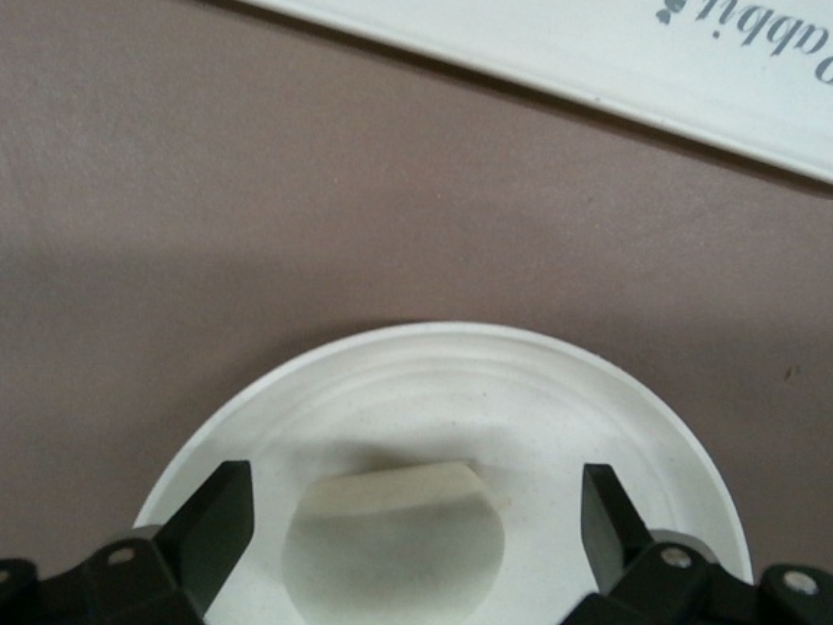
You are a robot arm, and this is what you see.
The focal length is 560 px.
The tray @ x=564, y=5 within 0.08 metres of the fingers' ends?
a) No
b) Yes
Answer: a
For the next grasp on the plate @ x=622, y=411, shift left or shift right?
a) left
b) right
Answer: b
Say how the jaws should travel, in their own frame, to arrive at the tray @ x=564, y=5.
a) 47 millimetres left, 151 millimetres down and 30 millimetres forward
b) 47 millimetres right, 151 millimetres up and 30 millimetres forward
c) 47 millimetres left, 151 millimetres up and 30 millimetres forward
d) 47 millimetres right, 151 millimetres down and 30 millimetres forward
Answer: b
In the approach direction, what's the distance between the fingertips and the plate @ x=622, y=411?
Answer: 19 millimetres
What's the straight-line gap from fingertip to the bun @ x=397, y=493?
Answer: 6 millimetres
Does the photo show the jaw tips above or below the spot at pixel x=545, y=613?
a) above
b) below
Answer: a
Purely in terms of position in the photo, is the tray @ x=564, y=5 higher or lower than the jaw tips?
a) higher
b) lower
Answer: a
